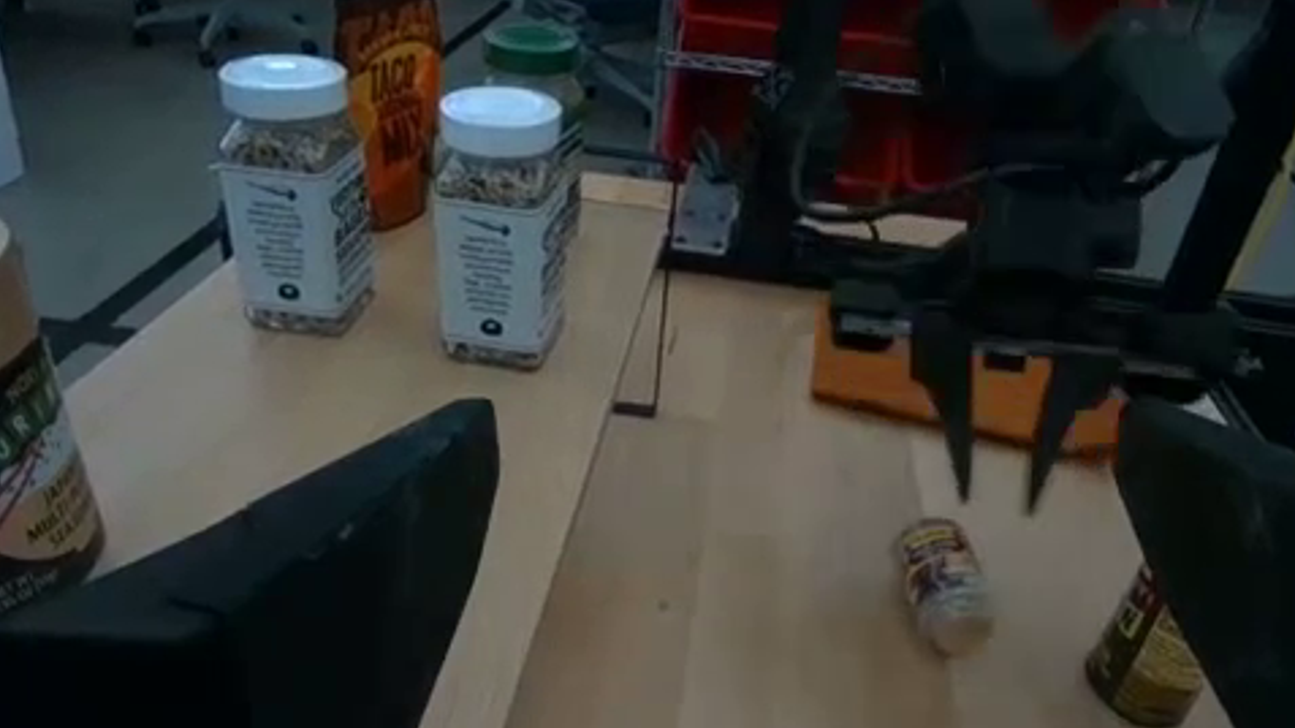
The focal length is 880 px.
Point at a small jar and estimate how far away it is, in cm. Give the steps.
Location: (943, 588)
Edge pixels: (922, 519), (966, 650)
Span in pixels = sqrt((966 - 922)^2 + (650 - 519)^2) = 138 px
Real span ≈ 6.8 cm
Depth = focal length * real span / span in pixels = 880 * 6.8 / 138 = 43.4 cm
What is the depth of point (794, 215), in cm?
74.4
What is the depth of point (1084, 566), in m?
0.499
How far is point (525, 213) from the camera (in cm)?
32.4
